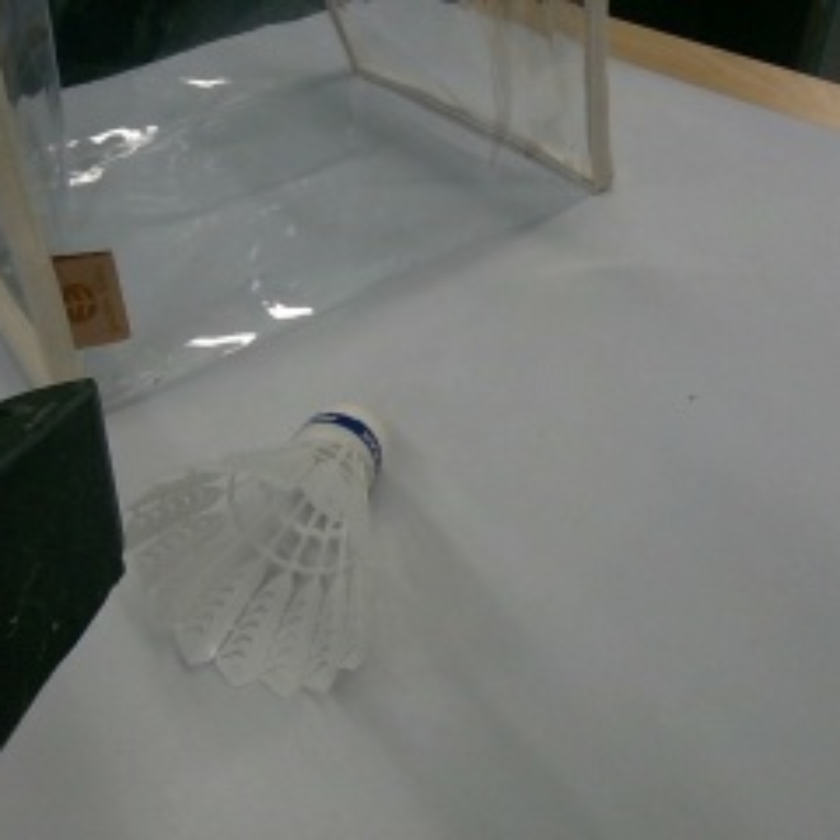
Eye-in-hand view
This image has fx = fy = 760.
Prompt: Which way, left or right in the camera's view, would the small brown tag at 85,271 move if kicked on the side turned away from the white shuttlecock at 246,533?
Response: Right

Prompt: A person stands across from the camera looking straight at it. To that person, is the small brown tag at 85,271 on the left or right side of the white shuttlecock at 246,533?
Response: Right

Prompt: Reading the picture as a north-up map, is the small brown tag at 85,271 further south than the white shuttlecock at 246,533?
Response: No

